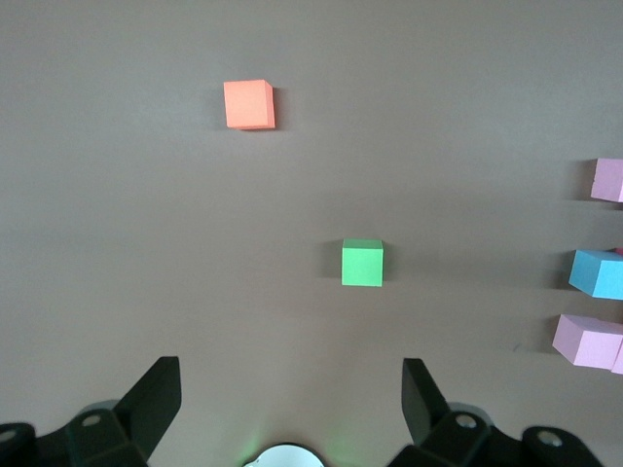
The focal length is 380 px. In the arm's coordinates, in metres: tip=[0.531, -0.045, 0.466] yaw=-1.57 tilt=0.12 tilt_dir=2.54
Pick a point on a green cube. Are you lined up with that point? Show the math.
Green cube: at (362, 255)
Going straight down, the gripper lands at: (328, 221)
Gap right in the image ≈ 0.053 m
Gap up in the image ≈ -0.044 m
Image right, in the arm's axes = (cos(yaw), sin(yaw)) = (cos(-1.57), sin(-1.57)) = (0.001, -1.000)
Image up, in the arm's axes = (-sin(yaw), cos(yaw)) = (1.000, 0.001)
Move = gap right × image right + gap up × image up = 0.053 × (0.001, -1.000) + (-0.044) × (1.000, 0.001) = (-0.044, -0.053) m
Target = tip + move = (0.531, -0.045) + (-0.044, -0.053) = (0.487, -0.098) m
Distance to move = √((-0.044)² + (-0.053)²) = 0.069 m
Lined up (within 0.02 m)? 0.069 ≥ 0.02, so no
